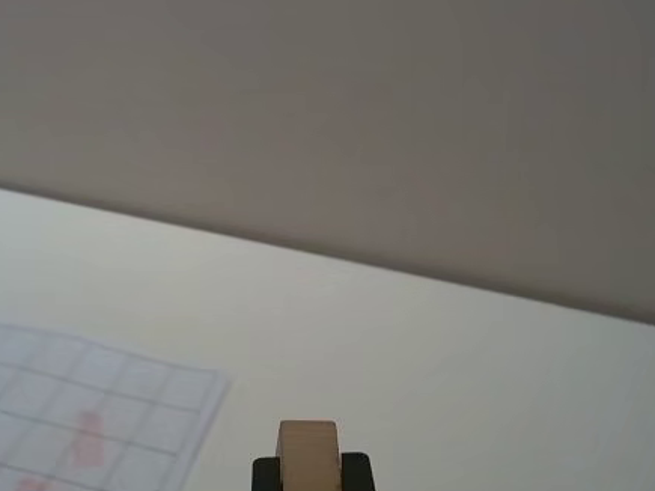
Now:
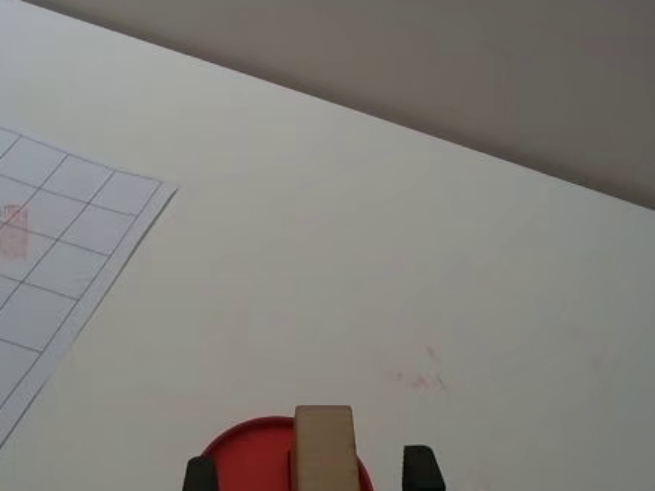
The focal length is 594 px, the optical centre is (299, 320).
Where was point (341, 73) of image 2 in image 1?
[368, 243]
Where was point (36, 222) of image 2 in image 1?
[109, 427]
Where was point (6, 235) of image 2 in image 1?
[84, 444]
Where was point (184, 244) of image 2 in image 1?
[244, 435]
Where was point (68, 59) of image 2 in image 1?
[124, 261]
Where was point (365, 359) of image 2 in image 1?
out of view
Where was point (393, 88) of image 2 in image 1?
[418, 252]
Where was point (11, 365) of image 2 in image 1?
out of view
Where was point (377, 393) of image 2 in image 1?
out of view
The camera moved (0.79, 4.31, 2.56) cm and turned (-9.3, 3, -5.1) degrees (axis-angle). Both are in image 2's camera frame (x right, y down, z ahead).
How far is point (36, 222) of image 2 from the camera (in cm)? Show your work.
In image 1: (109, 427)
Lens distortion: small
Without the rotation = (109, 427) rotated by (9.3, -3, 5.1) degrees = (72, 312)
Disparity in y = 312 - 222 = 90 px
Pixels from centre = 312 - 320 = -8 px
Depth = (focal length * move down - pixels from centre * move ahead) / disparity = (594 * 4.31 - (-8) * 2.56) / 90 = (2560.14 - (-20.48)) / 90 = 2580.62 / 90 = 28.7 cm
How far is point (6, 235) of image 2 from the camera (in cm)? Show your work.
In image 1: (84, 444)
Lens distortion: small
Without the rotation = (84, 444) rotated by (9.3, -3, 5.1) degrees = (46, 327)
Disparity in y = 327 - 235 = 92 px
Pixels from centre = 327 - 320 = 7 px
Depth = (focal length * move down - pixels from centre * move ahead) / disparity = (594 * 4.31 - 7 * 2.56) / 92 = (2560.14 - 17.92) / 92 = 2542.22 / 92 = 27.6 cm
